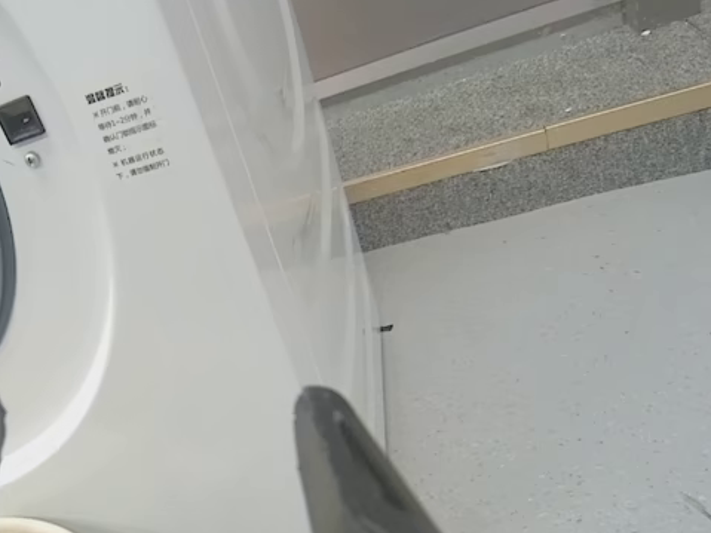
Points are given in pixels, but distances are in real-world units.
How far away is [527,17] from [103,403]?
3.352 ft

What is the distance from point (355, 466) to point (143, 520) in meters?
0.46

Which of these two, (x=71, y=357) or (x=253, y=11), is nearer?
(x=71, y=357)

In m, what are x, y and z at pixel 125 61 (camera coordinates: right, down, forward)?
(-0.105, -0.096, 0.331)

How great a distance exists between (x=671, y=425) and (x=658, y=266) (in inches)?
9.89

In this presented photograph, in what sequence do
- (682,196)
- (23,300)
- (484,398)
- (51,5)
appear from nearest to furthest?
(51,5) < (23,300) < (484,398) < (682,196)

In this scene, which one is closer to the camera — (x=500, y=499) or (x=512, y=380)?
(x=500, y=499)

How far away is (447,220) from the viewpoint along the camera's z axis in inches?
41.47

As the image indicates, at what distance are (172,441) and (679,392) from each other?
0.51 m

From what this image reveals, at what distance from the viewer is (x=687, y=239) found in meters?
0.96

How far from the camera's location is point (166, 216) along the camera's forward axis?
371 millimetres

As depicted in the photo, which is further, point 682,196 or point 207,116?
point 682,196

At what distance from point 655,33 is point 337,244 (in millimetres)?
700

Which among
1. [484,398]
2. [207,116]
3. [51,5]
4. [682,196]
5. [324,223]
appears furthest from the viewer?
[682,196]

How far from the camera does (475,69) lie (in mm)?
1227

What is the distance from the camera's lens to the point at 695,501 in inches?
25.93

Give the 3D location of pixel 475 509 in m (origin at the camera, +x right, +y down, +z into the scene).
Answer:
(0.101, 0.213, 0.680)

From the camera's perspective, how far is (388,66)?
1255 millimetres

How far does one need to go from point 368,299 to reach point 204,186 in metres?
0.50

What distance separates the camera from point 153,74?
335 millimetres

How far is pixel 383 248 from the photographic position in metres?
1.06

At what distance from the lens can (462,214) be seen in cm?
105.3

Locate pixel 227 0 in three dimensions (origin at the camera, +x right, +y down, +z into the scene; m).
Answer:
(-0.077, -0.161, 0.445)
